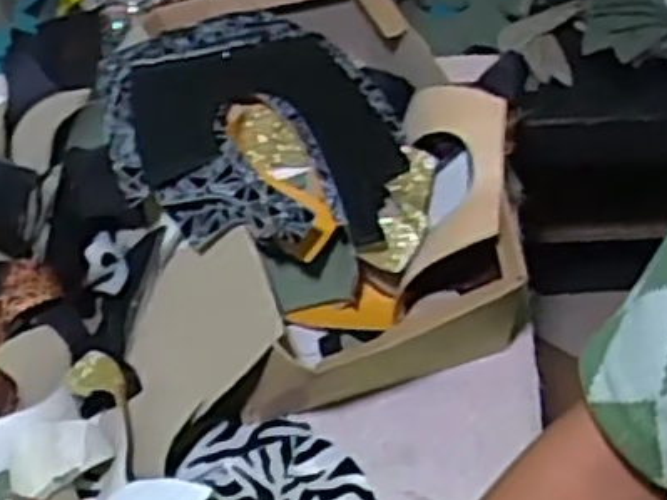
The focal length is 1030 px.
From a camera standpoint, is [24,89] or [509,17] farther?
[509,17]

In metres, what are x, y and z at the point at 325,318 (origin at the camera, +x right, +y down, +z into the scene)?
(-0.006, 0.052, 0.777)

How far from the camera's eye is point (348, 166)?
751 millimetres

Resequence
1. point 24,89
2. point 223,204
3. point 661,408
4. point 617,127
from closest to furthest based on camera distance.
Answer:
1. point 661,408
2. point 223,204
3. point 24,89
4. point 617,127

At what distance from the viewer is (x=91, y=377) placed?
2.347 feet

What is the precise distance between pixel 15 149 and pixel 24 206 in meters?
0.070

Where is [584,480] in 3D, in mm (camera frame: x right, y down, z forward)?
(116, 107, 481)

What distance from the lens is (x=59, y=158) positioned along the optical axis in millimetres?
832

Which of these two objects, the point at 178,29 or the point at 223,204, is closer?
the point at 223,204

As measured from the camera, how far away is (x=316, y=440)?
74.6 cm

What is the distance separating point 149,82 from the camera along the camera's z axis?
0.749m

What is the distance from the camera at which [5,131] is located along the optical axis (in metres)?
0.814

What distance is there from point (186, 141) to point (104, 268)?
0.110m

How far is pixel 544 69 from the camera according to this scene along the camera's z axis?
110.3 cm

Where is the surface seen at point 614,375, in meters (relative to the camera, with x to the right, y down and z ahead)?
(0.119, 0.053, 0.438)

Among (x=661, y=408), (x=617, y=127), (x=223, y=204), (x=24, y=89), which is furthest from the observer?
(x=617, y=127)

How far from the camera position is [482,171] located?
0.752 metres

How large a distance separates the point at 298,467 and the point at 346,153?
230 mm

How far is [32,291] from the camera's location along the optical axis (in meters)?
0.722

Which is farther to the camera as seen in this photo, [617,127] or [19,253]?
[617,127]

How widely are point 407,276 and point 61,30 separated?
36.4 cm

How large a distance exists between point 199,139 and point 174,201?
0.169 feet

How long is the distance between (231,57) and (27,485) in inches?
13.44
